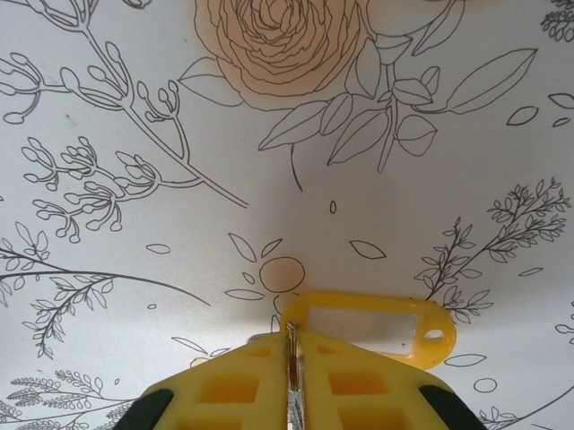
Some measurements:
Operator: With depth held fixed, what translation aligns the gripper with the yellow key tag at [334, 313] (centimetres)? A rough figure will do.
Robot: 1 cm right, 0 cm up
